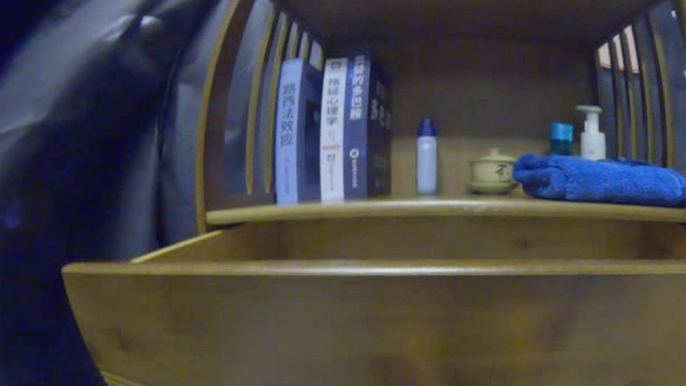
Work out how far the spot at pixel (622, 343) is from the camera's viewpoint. Looks like 9.3 cm.
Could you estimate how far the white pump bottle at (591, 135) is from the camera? That's 50.0 cm.
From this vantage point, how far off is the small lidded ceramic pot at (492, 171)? I'd say 51.1 cm.
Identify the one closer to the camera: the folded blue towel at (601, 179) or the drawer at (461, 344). I'd say the drawer.
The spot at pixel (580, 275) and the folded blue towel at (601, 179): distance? Roughly 26.5 cm in a straight line.
